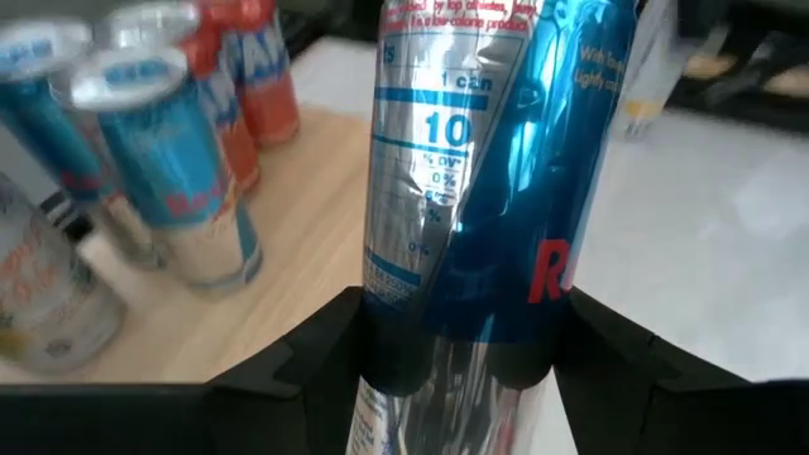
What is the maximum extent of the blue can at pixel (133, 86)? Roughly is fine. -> Physically, the blue can at pixel (133, 86) is about 13 cm in length.
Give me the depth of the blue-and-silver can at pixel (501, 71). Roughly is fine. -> The blue-and-silver can at pixel (501, 71) lies at roughly 7 cm from the camera.
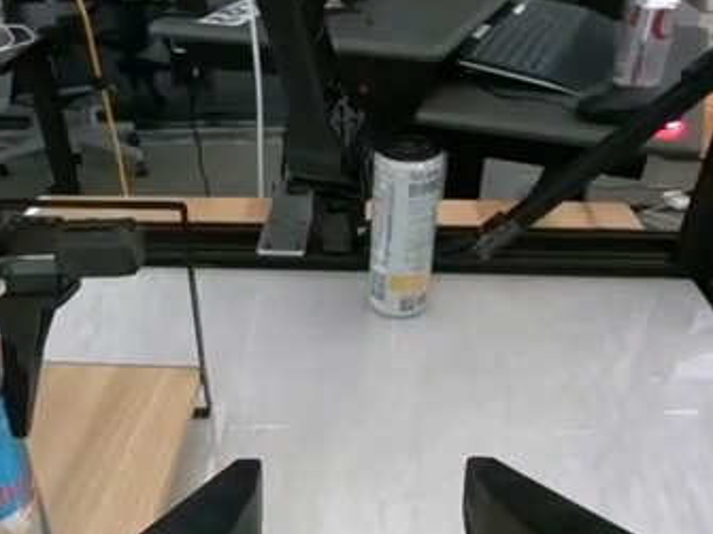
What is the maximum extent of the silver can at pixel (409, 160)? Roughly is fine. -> Physically, the silver can at pixel (409, 160) is about 15 cm in length.
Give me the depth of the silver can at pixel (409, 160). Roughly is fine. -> The silver can at pixel (409, 160) lies at roughly 55 cm from the camera.
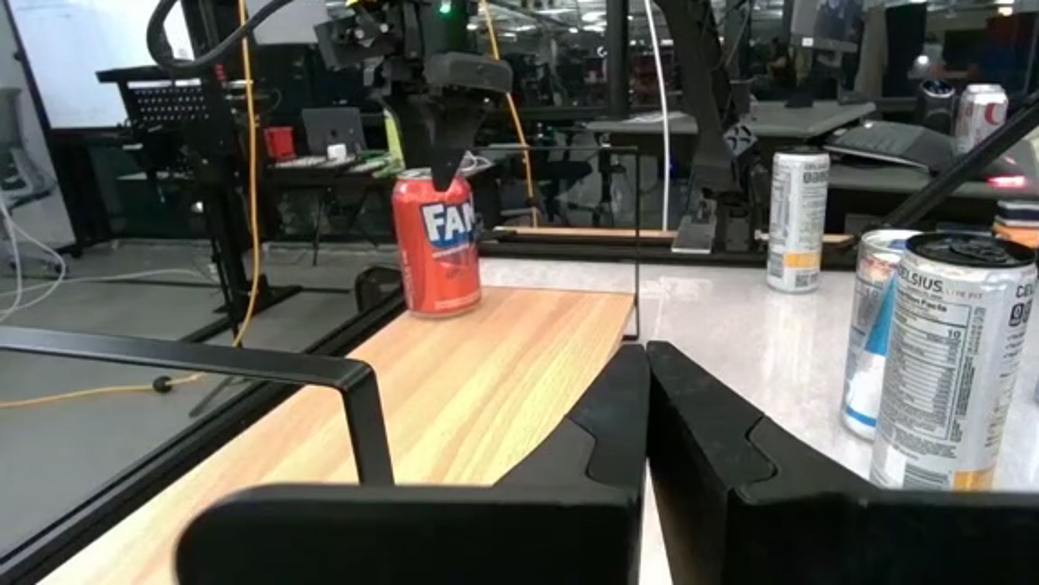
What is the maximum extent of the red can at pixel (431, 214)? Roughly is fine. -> Physically, the red can at pixel (431, 214) is about 12 cm in length.
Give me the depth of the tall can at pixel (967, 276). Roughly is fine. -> The tall can at pixel (967, 276) lies at roughly 26 cm from the camera.
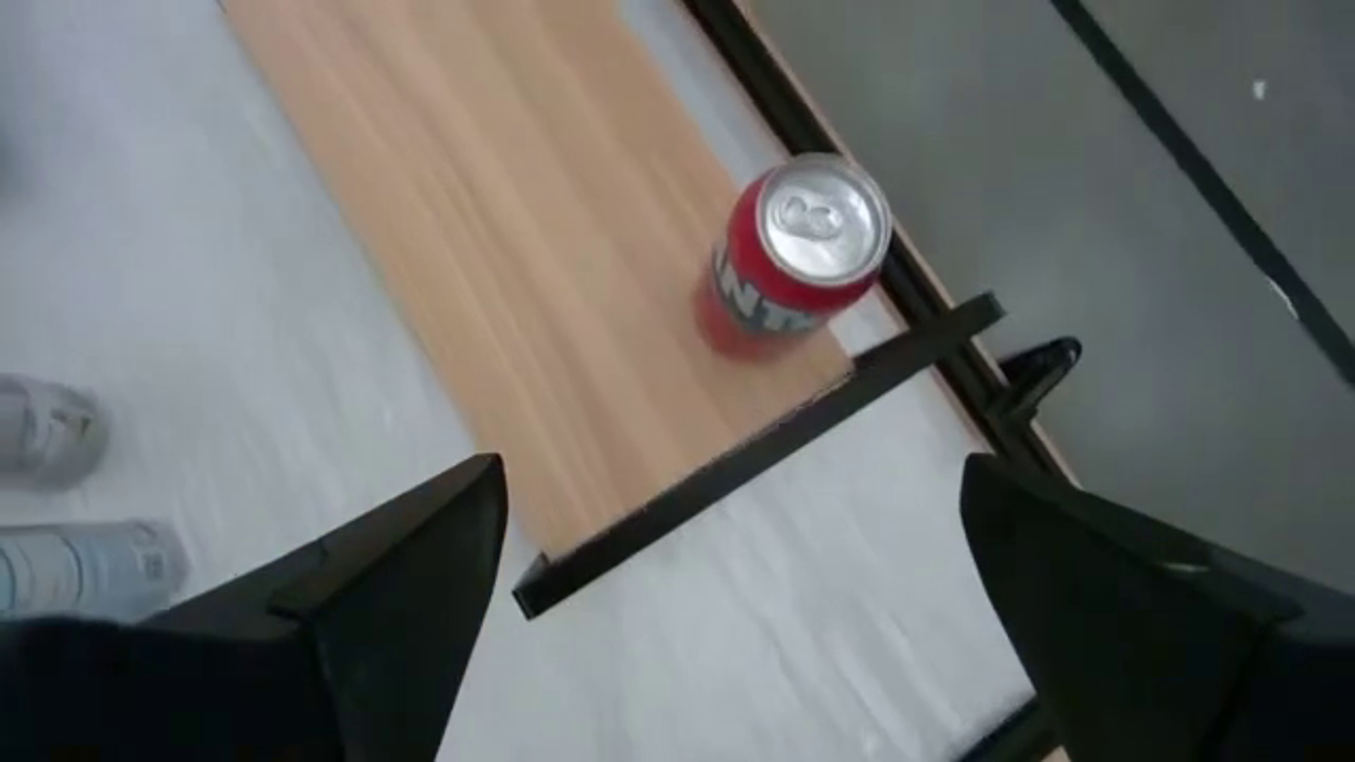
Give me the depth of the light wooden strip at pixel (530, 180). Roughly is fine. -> The light wooden strip at pixel (530, 180) lies at roughly 39 cm from the camera.
